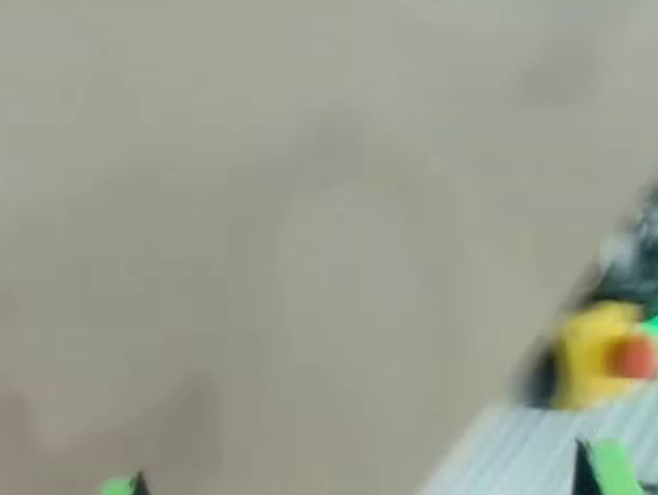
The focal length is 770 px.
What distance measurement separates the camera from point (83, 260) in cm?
33.3

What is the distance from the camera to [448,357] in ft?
1.395

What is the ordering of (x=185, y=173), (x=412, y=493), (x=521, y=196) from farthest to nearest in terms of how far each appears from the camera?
(x=521, y=196) > (x=412, y=493) > (x=185, y=173)

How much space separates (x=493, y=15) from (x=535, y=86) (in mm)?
53

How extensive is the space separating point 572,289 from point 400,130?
6.21 inches

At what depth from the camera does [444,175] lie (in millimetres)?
436

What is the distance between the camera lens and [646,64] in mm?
548

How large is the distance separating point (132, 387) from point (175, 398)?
0.069ft

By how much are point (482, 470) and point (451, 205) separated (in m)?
0.268

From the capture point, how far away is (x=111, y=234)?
1.118 ft

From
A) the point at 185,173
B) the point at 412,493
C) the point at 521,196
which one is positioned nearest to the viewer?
the point at 185,173

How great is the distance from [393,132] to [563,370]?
0.286 m

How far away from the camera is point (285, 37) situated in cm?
39.6

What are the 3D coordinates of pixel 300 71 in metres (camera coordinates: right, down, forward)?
(-0.015, -0.092, 0.398)

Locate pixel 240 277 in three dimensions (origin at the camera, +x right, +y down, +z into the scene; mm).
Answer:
(-42, 14, 370)

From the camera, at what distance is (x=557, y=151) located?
0.486 metres

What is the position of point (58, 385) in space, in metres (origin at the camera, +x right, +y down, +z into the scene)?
(-0.119, 0.061, 0.321)

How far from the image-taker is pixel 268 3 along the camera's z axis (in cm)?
39.4

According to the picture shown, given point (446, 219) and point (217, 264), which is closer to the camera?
point (217, 264)

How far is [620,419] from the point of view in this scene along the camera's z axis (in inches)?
26.83

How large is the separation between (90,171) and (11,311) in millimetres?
73

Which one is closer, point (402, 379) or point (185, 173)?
point (185, 173)

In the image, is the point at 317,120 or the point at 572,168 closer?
the point at 317,120
